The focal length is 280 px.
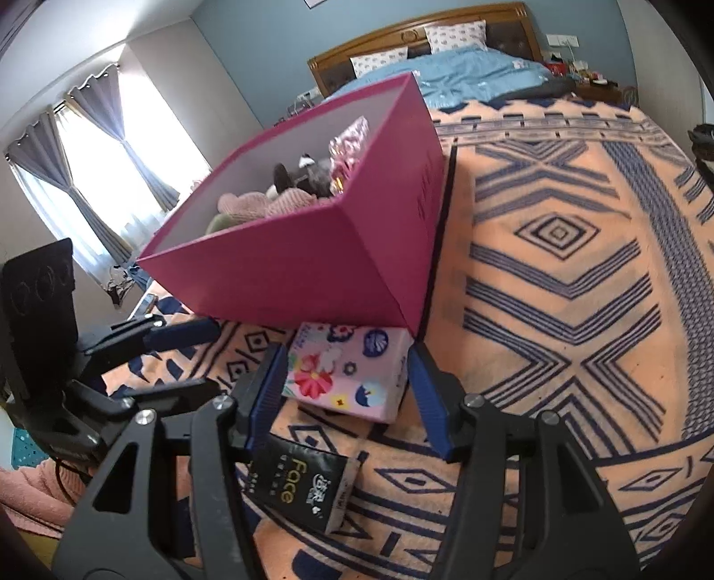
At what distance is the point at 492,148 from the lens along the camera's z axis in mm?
255

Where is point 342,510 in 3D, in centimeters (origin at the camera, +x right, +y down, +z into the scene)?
(-0.2, 12.3, 10.7)

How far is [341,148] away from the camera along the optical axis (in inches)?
8.71

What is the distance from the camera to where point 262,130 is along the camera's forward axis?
2557 millimetres

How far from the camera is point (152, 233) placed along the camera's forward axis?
2.067 meters

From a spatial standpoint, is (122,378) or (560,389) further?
(122,378)

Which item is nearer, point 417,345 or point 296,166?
point 417,345

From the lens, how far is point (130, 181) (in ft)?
5.813

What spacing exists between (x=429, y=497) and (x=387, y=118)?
0.207 metres

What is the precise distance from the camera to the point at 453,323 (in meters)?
0.160

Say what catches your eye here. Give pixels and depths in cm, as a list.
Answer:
- black tissue pack (299,486): 11.5 cm
- pink box (290,268): 14.0 cm
- blue duvet (473,72): 98.5 cm
- floral tissue pack (344,375): 14.2 cm

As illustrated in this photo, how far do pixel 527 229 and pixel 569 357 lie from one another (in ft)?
0.338

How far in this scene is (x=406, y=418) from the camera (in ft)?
0.446

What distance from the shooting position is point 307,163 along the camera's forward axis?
301 millimetres

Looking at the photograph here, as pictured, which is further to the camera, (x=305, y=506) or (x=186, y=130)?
(x=186, y=130)

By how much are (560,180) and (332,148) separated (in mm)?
216

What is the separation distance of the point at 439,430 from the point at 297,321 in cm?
14.7

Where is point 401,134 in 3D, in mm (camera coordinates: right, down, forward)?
(36, -93, 156)
